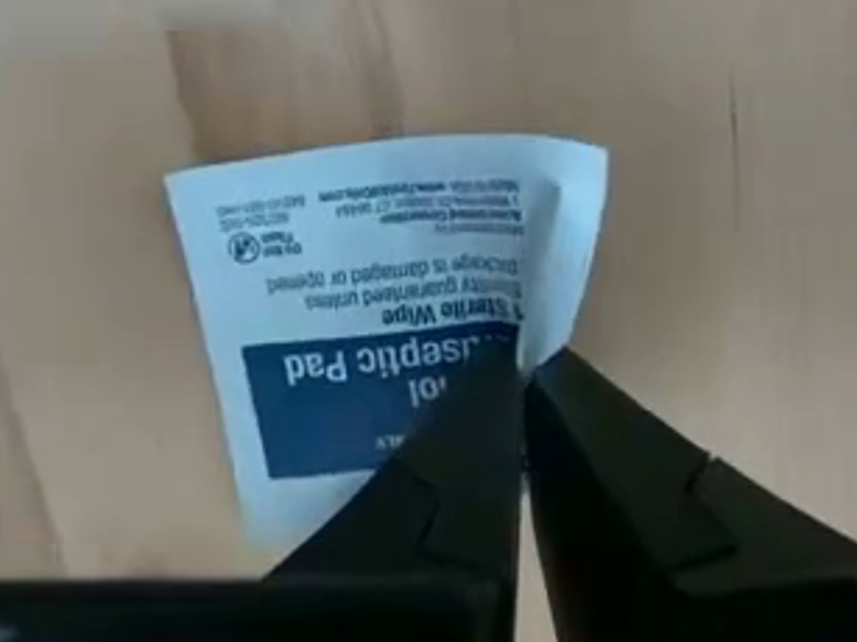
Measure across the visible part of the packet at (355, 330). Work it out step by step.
Physical span ≈ 4.7 cm
Endpoints: (211, 364), (586, 276)
Apparent span = √((586 - 211)² + (364 - 276)²) = 385 px
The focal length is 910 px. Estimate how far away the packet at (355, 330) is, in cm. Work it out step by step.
Depth = focal length × physical span / apparent span = 910 × 4.7 / 385 = 11.1 cm
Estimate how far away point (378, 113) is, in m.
0.10
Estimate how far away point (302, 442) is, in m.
0.12
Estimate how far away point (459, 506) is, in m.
0.07
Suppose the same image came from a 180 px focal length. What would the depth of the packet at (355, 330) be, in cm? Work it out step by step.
Depth = focal length × physical span / apparent span = 180 × 4.7 / 385 = 2.2 cm
